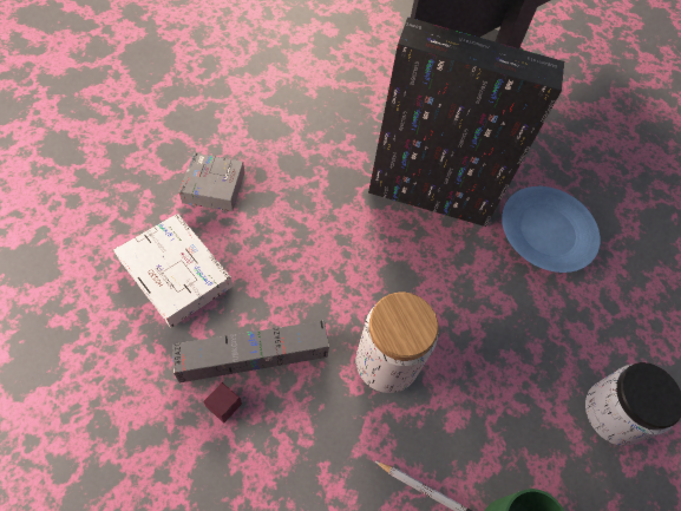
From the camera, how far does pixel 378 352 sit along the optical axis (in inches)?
25.38

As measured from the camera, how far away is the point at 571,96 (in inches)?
41.65

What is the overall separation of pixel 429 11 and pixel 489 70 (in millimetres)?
208

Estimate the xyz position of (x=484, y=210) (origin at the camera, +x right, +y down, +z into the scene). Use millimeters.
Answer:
(228, -71, 854)

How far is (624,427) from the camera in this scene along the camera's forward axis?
67.8 centimetres

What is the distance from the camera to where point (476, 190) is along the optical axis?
81.9 cm

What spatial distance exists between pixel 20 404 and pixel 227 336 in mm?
255

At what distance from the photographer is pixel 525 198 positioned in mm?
909

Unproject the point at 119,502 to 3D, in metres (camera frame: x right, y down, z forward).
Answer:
(-0.251, 0.282, 0.670)

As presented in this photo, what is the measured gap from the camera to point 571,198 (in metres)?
0.913

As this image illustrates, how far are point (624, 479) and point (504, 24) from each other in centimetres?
74.8

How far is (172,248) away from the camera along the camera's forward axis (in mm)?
796

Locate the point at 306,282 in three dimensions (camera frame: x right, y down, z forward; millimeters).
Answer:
(-49, 39, 819)

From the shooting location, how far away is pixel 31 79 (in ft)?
3.177

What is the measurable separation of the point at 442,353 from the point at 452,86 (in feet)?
1.204

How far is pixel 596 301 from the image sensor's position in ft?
2.746
